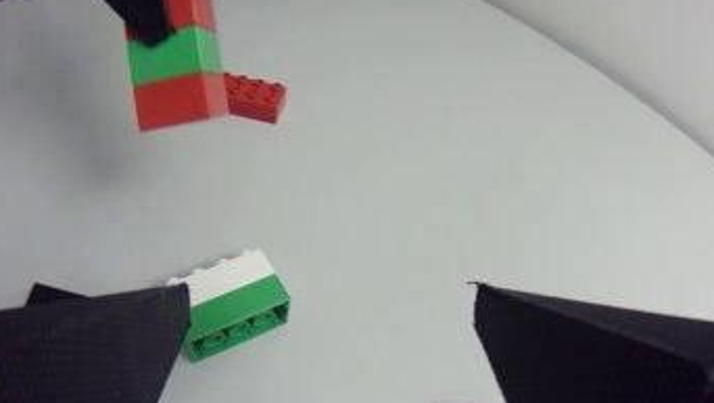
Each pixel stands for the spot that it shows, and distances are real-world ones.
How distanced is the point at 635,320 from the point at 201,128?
36.6 centimetres

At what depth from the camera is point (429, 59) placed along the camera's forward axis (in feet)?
1.691

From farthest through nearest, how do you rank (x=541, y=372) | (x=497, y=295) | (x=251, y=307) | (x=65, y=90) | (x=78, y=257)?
(x=65, y=90), (x=78, y=257), (x=251, y=307), (x=497, y=295), (x=541, y=372)

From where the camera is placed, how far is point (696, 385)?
0.140ft

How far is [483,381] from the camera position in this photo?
0.278m

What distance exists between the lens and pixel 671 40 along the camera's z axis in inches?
20.33

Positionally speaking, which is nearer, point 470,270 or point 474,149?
point 470,270

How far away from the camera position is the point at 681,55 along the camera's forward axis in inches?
20.27

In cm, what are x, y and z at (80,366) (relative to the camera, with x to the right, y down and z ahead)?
(-4.4, 2.7, 6.3)

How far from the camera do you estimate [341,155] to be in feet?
1.270

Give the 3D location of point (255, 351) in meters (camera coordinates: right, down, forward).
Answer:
(-0.059, 0.089, 0.266)

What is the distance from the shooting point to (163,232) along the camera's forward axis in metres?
0.306

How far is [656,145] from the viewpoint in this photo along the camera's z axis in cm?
50.5

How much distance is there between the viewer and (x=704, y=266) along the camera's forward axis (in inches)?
15.05

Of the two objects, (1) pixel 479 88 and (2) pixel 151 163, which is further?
(1) pixel 479 88

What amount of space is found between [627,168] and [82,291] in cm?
51.7

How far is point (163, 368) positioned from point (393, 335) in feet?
0.685

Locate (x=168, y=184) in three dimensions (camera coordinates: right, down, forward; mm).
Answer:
(-140, -11, 334)

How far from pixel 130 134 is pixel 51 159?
0.071 m

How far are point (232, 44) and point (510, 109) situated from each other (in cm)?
30.3

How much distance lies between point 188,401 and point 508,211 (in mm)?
279

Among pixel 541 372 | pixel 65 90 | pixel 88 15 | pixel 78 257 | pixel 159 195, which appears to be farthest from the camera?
pixel 88 15
